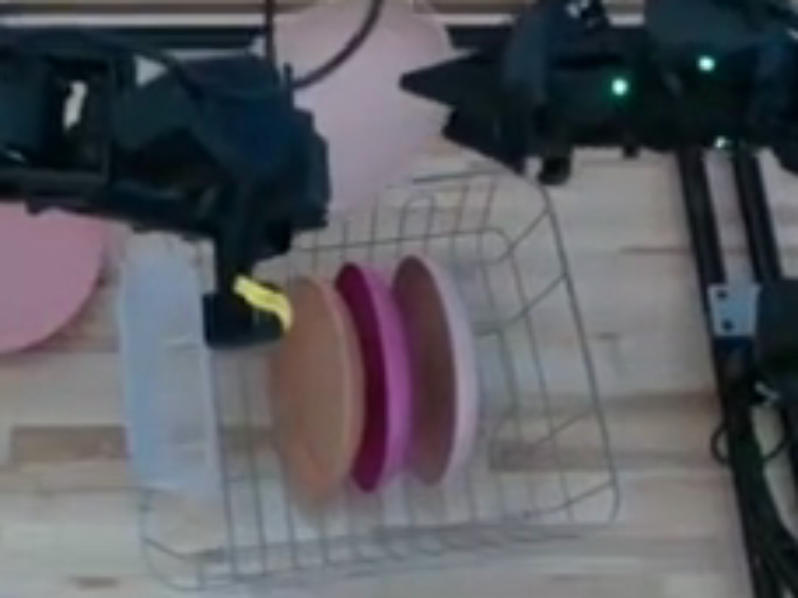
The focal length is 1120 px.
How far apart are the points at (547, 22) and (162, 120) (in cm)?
23.8
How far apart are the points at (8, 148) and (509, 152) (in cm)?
36.1
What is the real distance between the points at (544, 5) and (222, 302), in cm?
25.4
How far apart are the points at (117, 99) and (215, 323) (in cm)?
16.5
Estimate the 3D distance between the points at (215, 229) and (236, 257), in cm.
2.5
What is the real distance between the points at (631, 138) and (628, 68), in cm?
4.3
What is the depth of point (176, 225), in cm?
64.1
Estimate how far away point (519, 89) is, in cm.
63.3
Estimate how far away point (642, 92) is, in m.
0.67
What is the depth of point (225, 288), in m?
0.66
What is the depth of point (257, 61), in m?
0.69
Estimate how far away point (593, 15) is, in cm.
69.1
